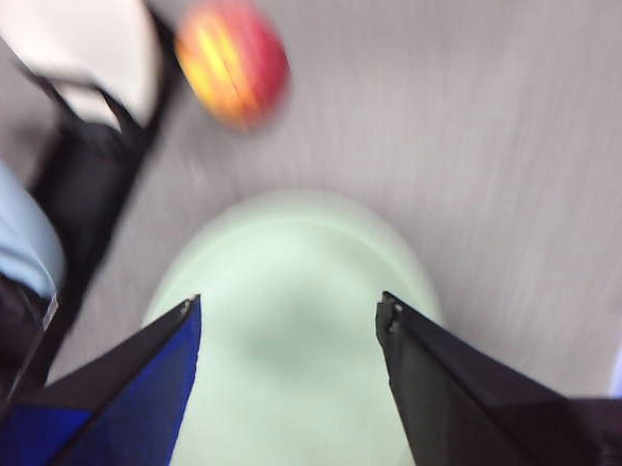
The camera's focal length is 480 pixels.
> Would the gripper's fingertips be past the apple located at [232, 57] after a 50 centimetres push forward? Reply YES or NO.
YES.
> Should the gripper move up or down in the image if it needs to get closer to the green plate located at [292, 318]?
Down.
> gripper right or left of the apple located at [232, 57]?
Right.
> If the robot picked up the apple located at [232, 57] and carried it over to the green plate located at [292, 318], would it move up or down in the image?
Down.
